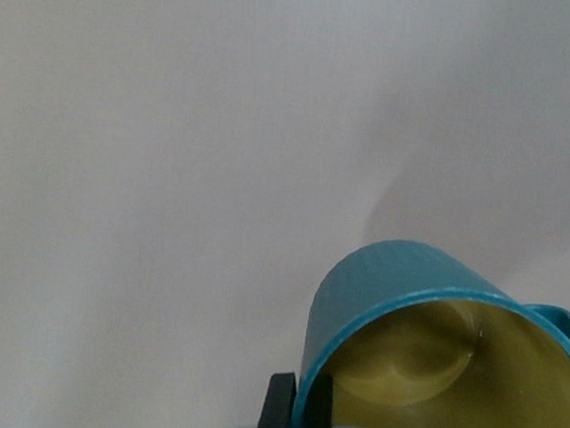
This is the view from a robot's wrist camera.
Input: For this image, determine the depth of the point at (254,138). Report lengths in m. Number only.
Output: 0.275
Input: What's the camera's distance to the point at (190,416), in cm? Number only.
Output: 31.0
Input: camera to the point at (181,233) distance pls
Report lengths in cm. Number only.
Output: 28.9
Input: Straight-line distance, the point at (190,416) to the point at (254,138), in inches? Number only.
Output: 6.4
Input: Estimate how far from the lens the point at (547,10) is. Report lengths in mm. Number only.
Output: 245
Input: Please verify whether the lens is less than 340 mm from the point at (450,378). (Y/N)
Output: Y
